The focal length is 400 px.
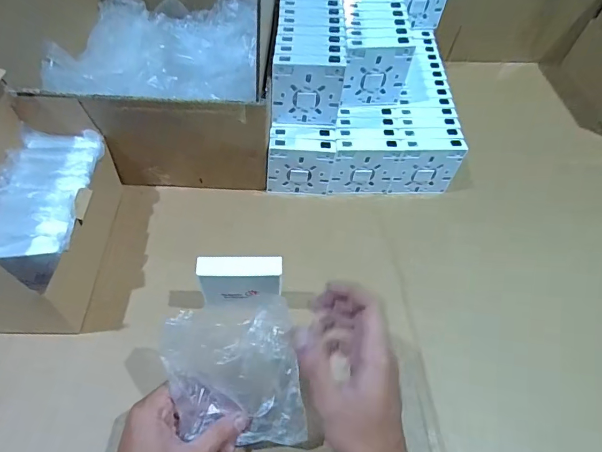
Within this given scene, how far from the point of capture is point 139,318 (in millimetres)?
439

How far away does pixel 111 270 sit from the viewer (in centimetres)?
46.1

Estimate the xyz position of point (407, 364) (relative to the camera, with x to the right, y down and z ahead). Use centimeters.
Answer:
(11.6, 15.2, 44.4)

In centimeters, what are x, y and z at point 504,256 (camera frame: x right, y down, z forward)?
(31.7, 4.7, 64.4)

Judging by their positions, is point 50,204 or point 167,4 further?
point 167,4

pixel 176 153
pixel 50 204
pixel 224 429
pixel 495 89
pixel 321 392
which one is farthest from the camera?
pixel 495 89

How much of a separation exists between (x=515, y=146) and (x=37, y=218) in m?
0.686

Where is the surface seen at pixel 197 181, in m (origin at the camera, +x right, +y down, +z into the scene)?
(-0.147, -0.063, 0.550)

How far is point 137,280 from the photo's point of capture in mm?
461

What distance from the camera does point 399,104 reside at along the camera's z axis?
56.5 centimetres

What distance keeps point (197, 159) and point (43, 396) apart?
32.0 centimetres

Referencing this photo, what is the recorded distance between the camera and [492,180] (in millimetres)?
666

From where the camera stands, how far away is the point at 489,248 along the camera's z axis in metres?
0.656

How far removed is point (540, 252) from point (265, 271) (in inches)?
17.81

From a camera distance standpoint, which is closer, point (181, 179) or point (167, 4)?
point (181, 179)

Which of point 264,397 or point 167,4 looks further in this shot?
point 167,4

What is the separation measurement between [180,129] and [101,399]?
0.314m

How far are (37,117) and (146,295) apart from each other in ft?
0.789

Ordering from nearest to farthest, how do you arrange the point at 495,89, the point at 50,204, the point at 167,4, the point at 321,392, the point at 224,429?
the point at 321,392 → the point at 224,429 → the point at 50,204 → the point at 167,4 → the point at 495,89

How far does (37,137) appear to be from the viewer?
454 mm

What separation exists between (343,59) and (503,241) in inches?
15.47

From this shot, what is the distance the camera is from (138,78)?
1.681ft

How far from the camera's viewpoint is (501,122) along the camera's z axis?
27.22 inches
